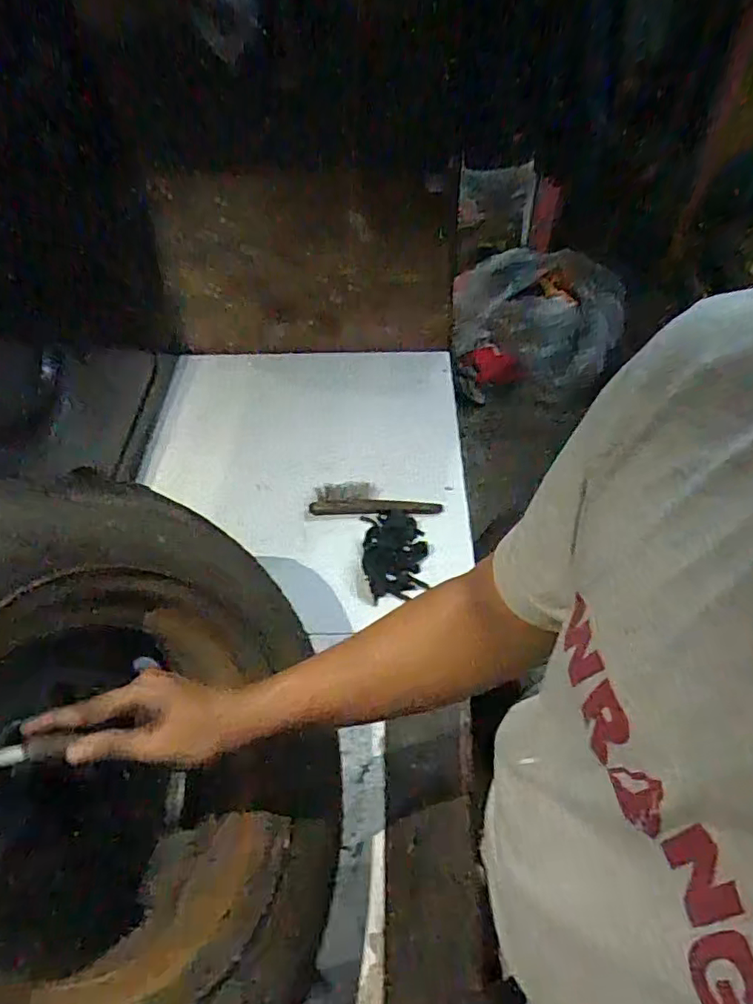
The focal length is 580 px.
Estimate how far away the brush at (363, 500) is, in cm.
93.7
